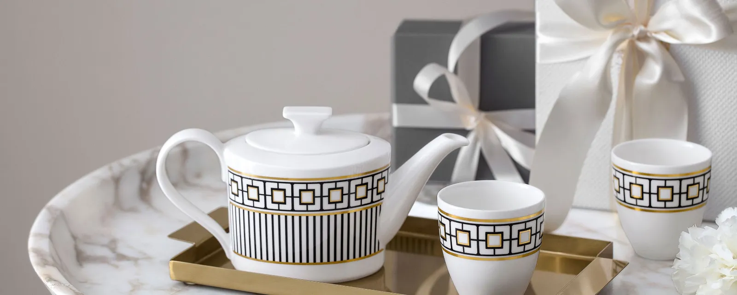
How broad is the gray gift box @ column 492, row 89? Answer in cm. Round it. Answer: 17 centimetres
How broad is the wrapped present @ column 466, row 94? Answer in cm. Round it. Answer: 14 centimetres
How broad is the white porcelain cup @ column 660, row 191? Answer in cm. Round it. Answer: 8 centimetres
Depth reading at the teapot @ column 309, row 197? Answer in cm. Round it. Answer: 83 centimetres
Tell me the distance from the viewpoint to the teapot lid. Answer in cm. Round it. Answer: 87 centimetres
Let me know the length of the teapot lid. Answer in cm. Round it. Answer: 9 centimetres
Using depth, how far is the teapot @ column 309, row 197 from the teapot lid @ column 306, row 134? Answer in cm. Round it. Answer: 6 centimetres
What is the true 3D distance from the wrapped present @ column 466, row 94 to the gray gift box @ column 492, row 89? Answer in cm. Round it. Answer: 3 centimetres
